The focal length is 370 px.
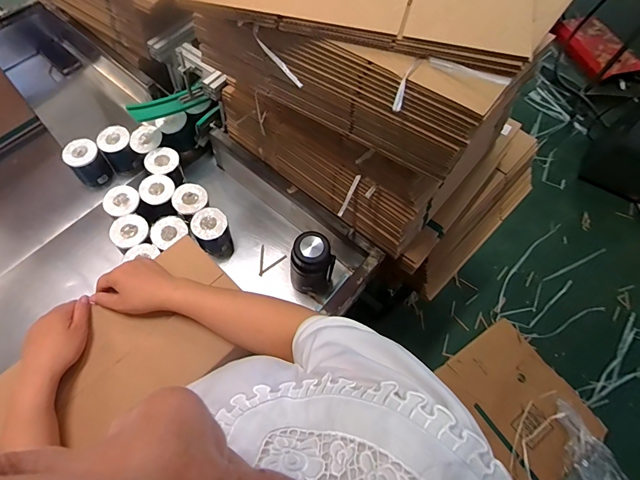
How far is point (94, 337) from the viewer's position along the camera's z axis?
51.7 centimetres

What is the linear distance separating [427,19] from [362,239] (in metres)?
0.485

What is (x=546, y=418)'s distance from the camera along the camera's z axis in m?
1.837

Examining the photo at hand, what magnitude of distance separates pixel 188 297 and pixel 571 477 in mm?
2346

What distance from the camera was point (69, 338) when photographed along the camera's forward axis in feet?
1.591

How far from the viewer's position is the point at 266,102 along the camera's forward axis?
0.894 meters

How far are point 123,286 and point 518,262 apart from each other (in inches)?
71.76

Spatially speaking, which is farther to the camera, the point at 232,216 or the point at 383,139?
the point at 232,216

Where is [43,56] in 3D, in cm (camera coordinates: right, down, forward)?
(-99.7, -66.3, 126.9)

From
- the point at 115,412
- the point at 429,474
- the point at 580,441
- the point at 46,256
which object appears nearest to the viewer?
the point at 429,474

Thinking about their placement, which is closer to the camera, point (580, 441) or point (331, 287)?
point (331, 287)

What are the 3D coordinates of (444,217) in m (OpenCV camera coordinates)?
(0.311, -0.058, 0.984)

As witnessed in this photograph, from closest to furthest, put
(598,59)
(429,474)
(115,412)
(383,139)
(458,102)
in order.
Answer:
(429,474), (115,412), (458,102), (383,139), (598,59)

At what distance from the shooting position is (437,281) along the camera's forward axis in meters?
1.120

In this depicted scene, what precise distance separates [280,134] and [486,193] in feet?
2.015

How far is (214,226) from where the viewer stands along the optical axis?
964 millimetres

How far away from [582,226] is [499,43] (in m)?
1.644

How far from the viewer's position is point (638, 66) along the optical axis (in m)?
2.166

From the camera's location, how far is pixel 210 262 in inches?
23.37

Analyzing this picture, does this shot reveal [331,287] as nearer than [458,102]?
No

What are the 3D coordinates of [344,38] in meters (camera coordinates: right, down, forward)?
(0.036, -0.323, 0.607)

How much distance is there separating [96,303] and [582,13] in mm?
2760

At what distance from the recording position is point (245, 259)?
1.050 meters
